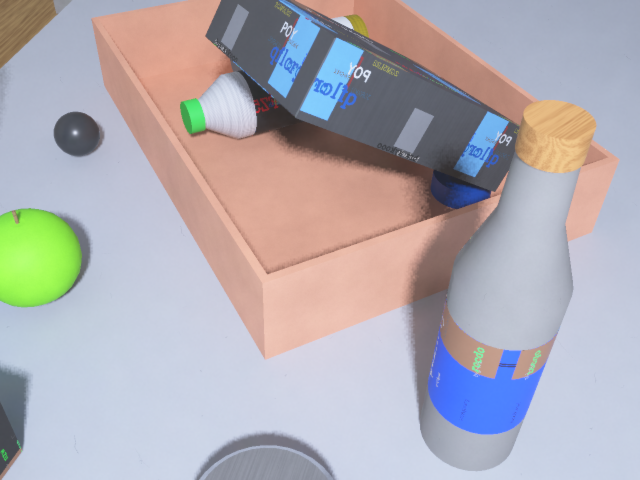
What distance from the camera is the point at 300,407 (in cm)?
46.6

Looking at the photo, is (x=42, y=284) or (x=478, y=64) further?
(x=478, y=64)

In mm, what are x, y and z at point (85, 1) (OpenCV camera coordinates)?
(-292, -297, 897)

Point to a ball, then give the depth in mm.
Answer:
(76, 133), 631 mm

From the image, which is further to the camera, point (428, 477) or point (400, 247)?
point (400, 247)

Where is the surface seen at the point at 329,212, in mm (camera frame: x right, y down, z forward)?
(8, -23, 606)

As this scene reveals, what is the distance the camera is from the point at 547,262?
1.090ft

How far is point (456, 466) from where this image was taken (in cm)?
43.6

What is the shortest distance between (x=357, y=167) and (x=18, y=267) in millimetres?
305

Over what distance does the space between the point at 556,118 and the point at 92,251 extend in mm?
389

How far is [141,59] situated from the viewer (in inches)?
29.34

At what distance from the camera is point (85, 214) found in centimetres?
59.9

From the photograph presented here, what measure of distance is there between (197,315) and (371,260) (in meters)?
0.14

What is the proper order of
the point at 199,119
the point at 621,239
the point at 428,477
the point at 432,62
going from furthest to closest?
the point at 432,62 → the point at 199,119 → the point at 621,239 → the point at 428,477

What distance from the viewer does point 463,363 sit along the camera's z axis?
14.91 inches

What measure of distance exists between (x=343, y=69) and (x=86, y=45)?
1.533 ft

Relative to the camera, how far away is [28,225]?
0.49 metres

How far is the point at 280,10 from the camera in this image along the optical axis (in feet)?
1.61
